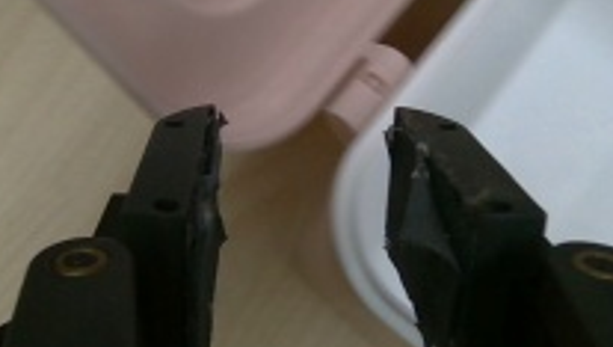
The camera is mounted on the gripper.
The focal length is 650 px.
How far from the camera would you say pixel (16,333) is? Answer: It's about 2.3 in away.
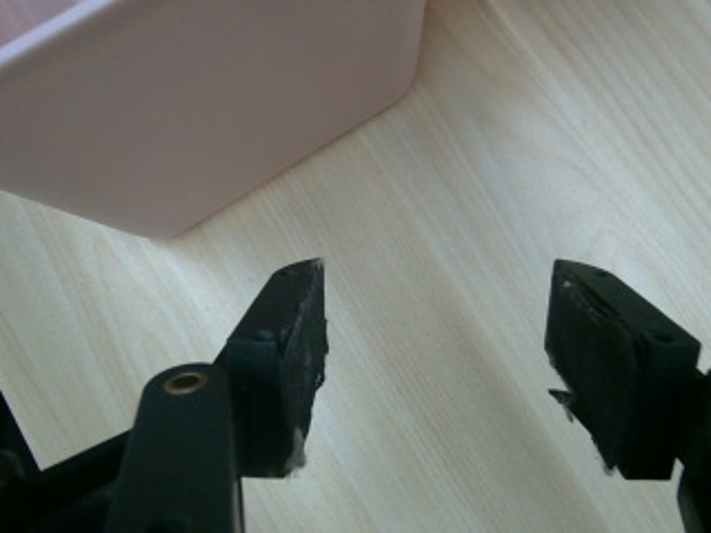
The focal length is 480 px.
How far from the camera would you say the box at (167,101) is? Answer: It's about 5.2 in away.
